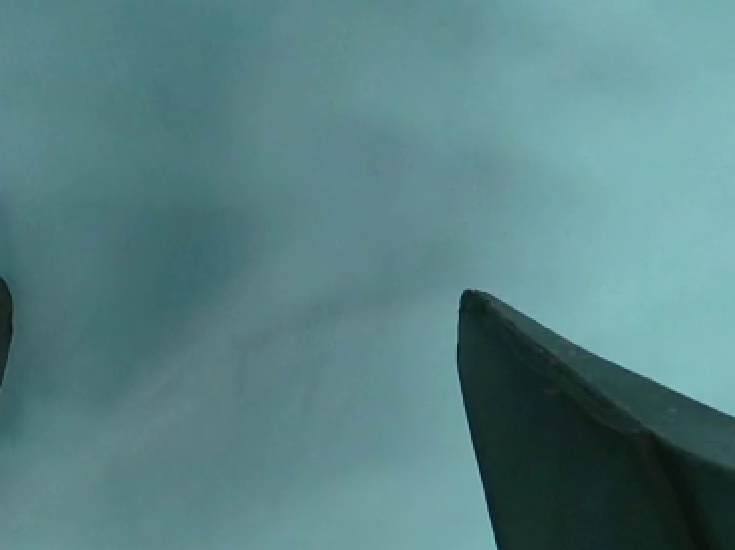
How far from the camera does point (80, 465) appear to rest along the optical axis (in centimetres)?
17.1

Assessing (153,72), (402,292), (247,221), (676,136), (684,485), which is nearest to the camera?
(684,485)

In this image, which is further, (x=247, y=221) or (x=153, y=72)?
(x=247, y=221)

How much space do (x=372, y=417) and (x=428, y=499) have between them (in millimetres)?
36

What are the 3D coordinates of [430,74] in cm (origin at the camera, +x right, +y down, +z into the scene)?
(1.4, -4.5, 17.6)

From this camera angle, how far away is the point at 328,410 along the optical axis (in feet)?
0.649

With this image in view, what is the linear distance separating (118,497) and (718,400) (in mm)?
194

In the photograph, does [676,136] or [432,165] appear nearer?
[432,165]

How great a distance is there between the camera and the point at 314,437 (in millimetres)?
199

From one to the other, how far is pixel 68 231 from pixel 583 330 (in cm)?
14.5

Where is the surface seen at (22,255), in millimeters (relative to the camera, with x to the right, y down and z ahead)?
(-68, -4, 147)

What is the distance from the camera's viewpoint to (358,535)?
8.60 inches

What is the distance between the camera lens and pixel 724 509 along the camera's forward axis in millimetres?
69

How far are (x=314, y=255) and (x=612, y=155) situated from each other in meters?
0.086

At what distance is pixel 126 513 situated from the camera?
0.594 feet

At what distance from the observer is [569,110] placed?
0.650 feet

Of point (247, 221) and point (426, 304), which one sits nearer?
point (247, 221)

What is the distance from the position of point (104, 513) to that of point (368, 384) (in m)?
0.071

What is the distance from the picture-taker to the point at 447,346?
8.20 inches

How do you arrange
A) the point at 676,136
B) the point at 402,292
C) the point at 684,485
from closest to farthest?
the point at 684,485, the point at 402,292, the point at 676,136

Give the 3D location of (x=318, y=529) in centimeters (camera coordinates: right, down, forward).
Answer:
(-1.3, 6.7, 21.1)

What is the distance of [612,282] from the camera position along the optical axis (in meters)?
0.228

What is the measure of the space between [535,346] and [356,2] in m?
0.085
